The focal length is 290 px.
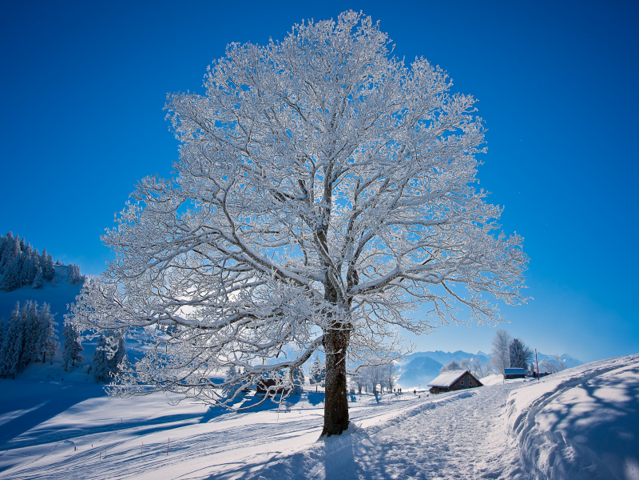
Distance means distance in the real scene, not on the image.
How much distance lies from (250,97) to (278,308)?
5091mm

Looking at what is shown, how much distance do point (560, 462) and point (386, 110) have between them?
6.98 metres

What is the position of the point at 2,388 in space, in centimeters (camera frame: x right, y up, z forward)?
(-5409, -2531, 5025)

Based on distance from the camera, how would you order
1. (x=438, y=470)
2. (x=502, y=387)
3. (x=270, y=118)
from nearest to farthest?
(x=438, y=470) → (x=270, y=118) → (x=502, y=387)

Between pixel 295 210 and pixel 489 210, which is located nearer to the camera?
pixel 295 210

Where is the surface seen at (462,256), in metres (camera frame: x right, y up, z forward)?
(3.19, -0.36, 6.55)

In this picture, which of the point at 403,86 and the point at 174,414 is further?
the point at 174,414

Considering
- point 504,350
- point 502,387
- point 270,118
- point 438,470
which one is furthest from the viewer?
point 504,350

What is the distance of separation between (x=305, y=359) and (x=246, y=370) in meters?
1.54

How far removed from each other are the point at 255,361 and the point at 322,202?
13.0ft

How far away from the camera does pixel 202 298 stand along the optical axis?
246 inches

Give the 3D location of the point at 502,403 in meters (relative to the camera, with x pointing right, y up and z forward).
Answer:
(7.48, -6.66, 12.00)

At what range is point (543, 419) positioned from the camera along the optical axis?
440 cm

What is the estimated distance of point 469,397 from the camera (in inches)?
719

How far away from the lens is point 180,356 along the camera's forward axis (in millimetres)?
7137

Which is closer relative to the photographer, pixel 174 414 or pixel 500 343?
pixel 174 414

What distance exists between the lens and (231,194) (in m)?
5.92

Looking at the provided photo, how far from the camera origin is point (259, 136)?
7.77 metres

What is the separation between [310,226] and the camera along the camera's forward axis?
6992 millimetres

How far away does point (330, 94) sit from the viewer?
750 cm

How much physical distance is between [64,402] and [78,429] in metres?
18.2

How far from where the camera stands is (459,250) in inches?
265

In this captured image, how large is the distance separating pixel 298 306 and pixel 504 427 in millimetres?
5453
